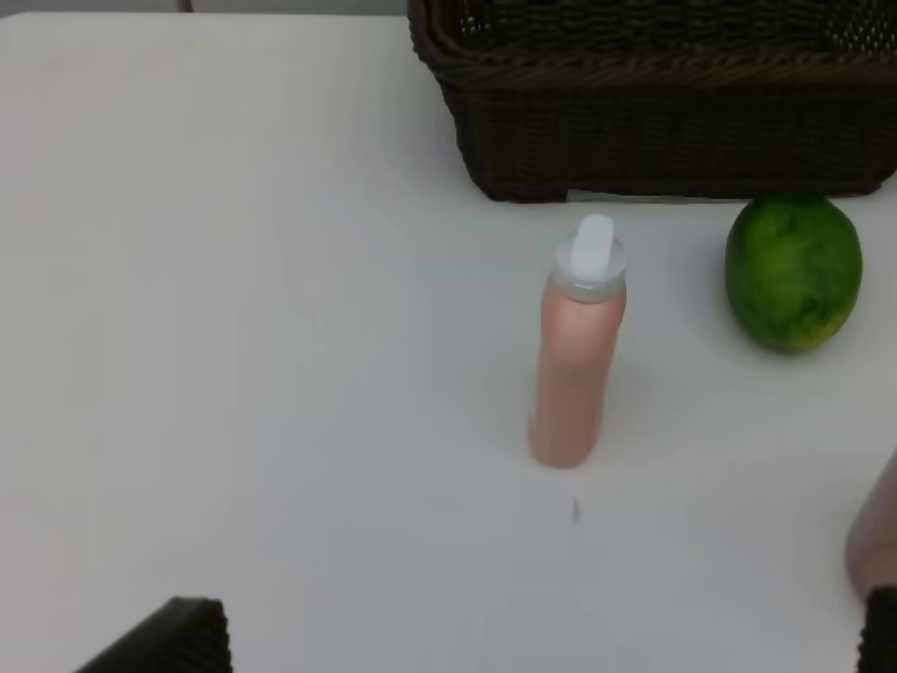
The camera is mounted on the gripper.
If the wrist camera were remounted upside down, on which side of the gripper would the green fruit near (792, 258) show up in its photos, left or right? Left
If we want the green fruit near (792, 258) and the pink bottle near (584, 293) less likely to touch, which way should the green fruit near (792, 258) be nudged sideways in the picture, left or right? Right
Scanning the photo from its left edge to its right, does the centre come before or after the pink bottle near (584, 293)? Before
